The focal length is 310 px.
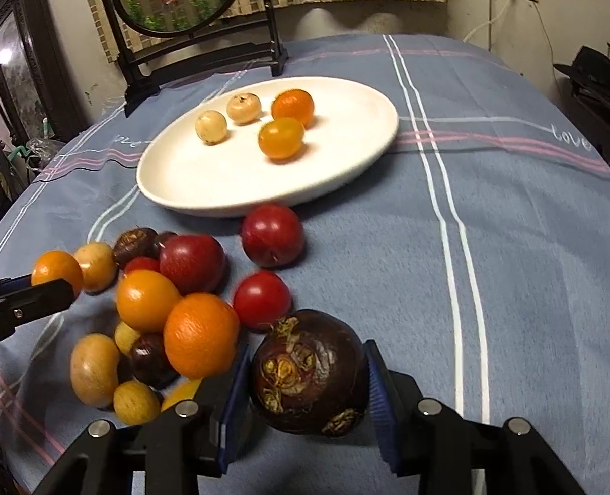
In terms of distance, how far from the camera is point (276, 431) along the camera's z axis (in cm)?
12.7

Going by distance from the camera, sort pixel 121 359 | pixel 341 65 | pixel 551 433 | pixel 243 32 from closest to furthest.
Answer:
pixel 551 433 < pixel 121 359 < pixel 341 65 < pixel 243 32

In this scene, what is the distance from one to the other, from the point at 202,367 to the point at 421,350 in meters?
0.107

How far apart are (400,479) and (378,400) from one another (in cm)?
6.0

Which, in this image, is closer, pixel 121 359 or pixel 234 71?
pixel 121 359

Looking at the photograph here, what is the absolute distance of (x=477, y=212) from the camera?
0.195 metres

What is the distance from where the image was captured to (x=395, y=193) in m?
0.223

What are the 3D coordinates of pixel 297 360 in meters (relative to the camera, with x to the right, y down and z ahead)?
(-0.002, 0.036, 0.095)

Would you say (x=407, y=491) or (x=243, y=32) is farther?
(x=243, y=32)

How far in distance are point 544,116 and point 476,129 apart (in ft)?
0.449

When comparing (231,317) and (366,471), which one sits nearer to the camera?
(366,471)

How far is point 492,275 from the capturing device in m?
0.159

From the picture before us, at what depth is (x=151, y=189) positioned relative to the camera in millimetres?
241

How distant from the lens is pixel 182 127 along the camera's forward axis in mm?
333

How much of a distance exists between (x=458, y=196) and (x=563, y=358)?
13.7 centimetres

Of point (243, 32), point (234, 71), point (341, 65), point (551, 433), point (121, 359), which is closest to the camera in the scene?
point (551, 433)

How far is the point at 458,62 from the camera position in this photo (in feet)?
1.346

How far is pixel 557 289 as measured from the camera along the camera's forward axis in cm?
14.2

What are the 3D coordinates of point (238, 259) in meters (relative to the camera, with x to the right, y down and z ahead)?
(-0.045, 0.007, 0.205)

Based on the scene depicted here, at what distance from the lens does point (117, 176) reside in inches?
12.91

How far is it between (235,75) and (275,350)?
61.0 centimetres

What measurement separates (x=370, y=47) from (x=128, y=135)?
18.33 inches

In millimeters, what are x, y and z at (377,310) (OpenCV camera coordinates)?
(40, 34, 163)
